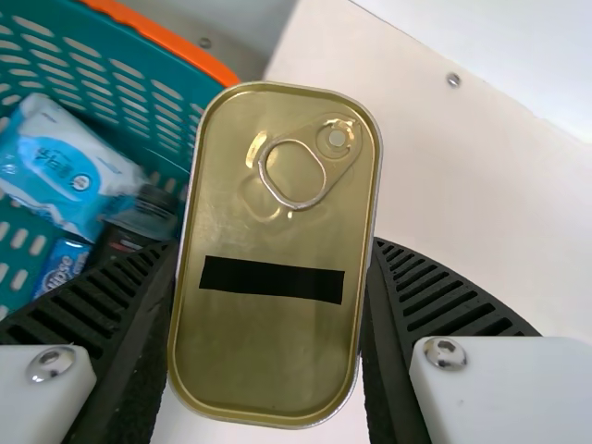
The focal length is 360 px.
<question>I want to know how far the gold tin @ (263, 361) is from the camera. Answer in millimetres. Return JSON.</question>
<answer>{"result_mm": 109}</answer>
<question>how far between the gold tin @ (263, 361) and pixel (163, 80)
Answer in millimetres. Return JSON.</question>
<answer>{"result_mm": 241}</answer>
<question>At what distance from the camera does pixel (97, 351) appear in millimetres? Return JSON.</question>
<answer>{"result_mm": 78}</answer>
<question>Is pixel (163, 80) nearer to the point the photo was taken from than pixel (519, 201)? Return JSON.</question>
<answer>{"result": true}</answer>
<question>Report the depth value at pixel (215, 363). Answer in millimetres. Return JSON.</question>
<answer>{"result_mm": 109}</answer>
